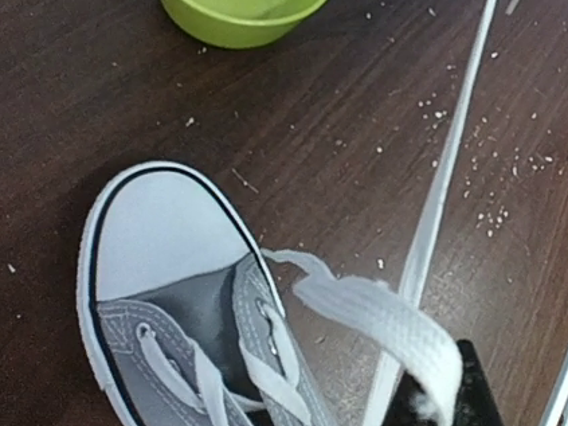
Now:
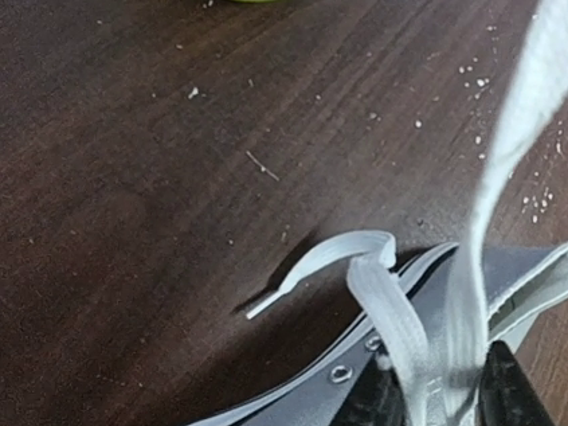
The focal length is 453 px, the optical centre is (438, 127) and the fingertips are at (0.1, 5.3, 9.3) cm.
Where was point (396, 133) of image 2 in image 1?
[360, 157]
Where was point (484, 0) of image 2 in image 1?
[444, 42]
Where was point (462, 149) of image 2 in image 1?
[419, 172]
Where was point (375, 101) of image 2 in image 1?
[341, 130]
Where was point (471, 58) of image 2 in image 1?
[431, 93]
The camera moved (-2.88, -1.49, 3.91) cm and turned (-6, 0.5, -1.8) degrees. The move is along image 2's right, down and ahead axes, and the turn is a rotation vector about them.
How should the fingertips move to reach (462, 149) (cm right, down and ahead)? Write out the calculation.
Match in image 1: (419, 172)
Lens distortion: small
Without the rotation = (419, 172) rotated by (6, -0.5, 1.8) degrees = (414, 124)
Disparity in x = 414 - 462 = -48 px
Pixels from centre = 414 - 438 = -24 px
Depth = (focal length * move right - pixels from centre * move ahead) / disparity = (453 * (-2.88) - (-24) * 3.91) / (-48) = (-1304.64 - (-93.84)) / (-48) = -1210.8 / (-48) = 25.2 cm
Right of the camera = (x - centre x) * depth / focal length = (462 - 438) * 25.2 / 453 = 1.3 cm
Down from the camera = (y - centre y) * depth / focal length = (149 - 127) * 25.2 / 453 = 1.2 cm
From the fingertips = (right, down, depth) - fingertips = (1.3, 1.2, 25.2) - (0.1, 5.3, 9.3) = (1.2, -4.1, 15.9) cm
Would the fingertips close on that exact spot? no
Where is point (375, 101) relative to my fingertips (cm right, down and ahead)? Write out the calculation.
Match in image 1: (341, 130)
Lens distortion: small
Without the rotation = (341, 130) rotated by (6, -0.5, 1.8) degrees = (337, 79)
Disparity in x = 337 - 375 = -38 px
Pixels from centre = 337 - 438 = -101 px
Depth = (focal length * move right - pixels from centre * move ahead) / disparity = (453 * (-2.88) - (-101) * 3.91) / (-38) = (-1304.64 - (-394.91)) / (-38) = -909.73 / (-38) = 23.9 cm
Right of the camera = (x - centre x) * depth / focal length = (375 - 438) * 23.9 / 453 = -3.3 cm
Down from the camera = (y - centre y) * depth / focal length = (101 - 127) * 23.9 / 453 = -1.4 cm
From the fingertips = (right, down, depth) - fingertips = (-3.3, -1.4, 23.9) - (0.1, 5.3, 9.3) = (-3.4, -6.7, 14.6) cm
Would the fingertips close on that exact spot? no
